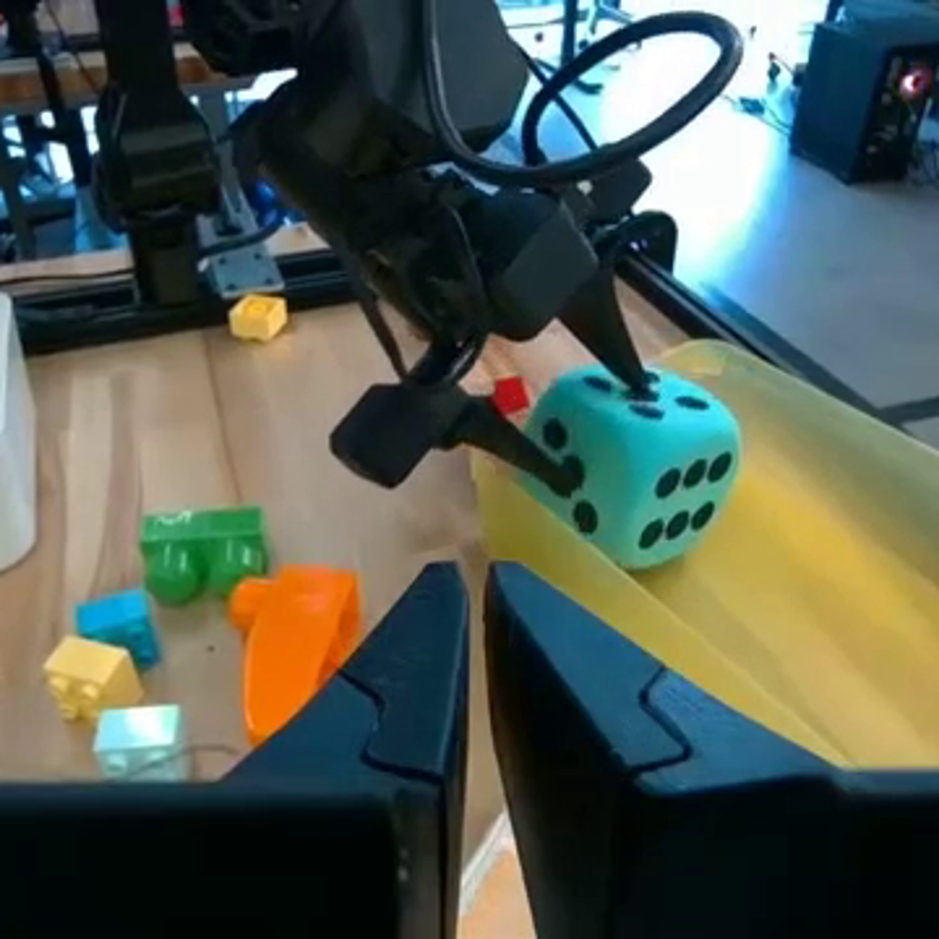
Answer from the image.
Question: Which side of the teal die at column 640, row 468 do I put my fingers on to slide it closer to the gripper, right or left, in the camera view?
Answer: right

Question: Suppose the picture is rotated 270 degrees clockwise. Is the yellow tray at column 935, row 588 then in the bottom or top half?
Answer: top

